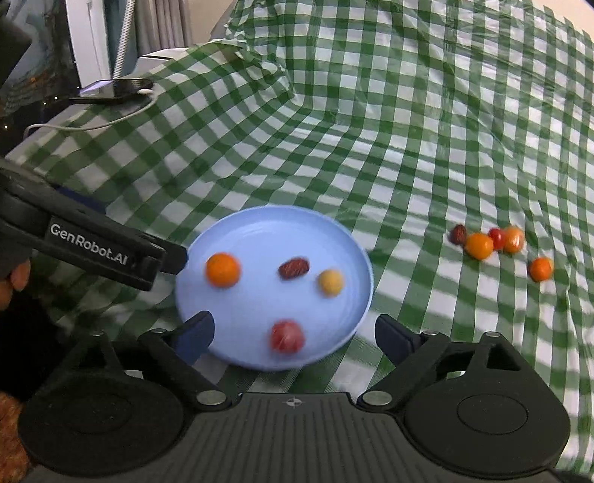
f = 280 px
How far back from the lens is the spot at (286, 185)?
A) 8.6 in B) 16.5 in
B) 16.5 in
For this image, is the camera closer to the spot at (201, 131) or not, when compared with the spot at (375, 85)?
A) No B) Yes
B) Yes
How far does the spot at (449, 184) lie from the point of view of this shot?
A) 11.5 in B) 7.8 in C) 24.8 in D) 16.9 in
D) 16.9 in
Find the real distance, not the image one, between the spot at (201, 131) and the spot at (228, 201).
A) 9.2 in B) 5.6 in C) 3.4 in D) 15.2 in
B) 5.6 in
Estimate the distance between the camera and the spot at (183, 93).
A) 15.4 in B) 31.1 in
A) 15.4 in
What distance is there between the spot at (221, 242) and the spot at (375, 85)?
A) 18.0 in B) 27.5 in C) 11.8 in
A) 18.0 in
The spot at (221, 242) is less than 6 in from camera, true?
A) Yes B) No
B) No
